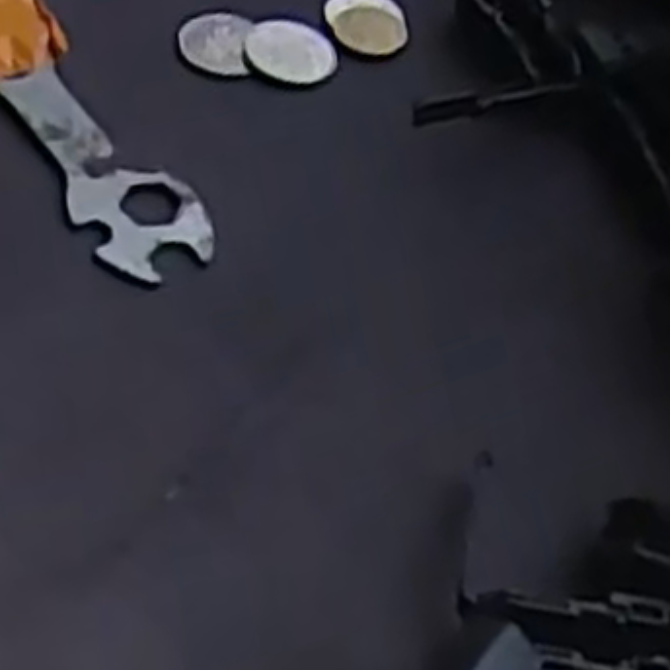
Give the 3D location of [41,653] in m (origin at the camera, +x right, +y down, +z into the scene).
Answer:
(-0.054, 0.059, 0.285)

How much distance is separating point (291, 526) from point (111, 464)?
38 millimetres

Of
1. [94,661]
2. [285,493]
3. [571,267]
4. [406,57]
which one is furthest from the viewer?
[406,57]

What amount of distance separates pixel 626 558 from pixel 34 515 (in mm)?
115

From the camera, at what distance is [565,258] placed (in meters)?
0.354

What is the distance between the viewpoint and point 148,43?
39.8 cm

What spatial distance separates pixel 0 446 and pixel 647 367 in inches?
5.48

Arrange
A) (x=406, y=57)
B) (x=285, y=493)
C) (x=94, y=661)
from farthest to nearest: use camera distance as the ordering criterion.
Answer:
(x=406, y=57), (x=285, y=493), (x=94, y=661)

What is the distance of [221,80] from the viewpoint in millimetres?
394

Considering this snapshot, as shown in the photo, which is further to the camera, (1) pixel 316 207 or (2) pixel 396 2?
(2) pixel 396 2

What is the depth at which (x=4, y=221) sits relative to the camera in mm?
347

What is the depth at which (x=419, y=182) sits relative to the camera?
1.202 ft

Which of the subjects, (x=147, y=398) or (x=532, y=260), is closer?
(x=147, y=398)

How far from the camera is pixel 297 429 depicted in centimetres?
32.4

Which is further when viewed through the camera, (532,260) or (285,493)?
(532,260)

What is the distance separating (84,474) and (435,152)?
12.4 cm

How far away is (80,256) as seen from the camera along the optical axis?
34.8 cm

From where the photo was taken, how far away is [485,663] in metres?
0.256

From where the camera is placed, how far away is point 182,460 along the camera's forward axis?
1.031ft

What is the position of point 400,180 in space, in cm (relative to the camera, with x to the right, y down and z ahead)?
(1.6, -3.7, 36.5)

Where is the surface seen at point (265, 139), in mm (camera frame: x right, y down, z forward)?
(-18, -50, 382)

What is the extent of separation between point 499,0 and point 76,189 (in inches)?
5.07

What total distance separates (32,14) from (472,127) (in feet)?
0.383
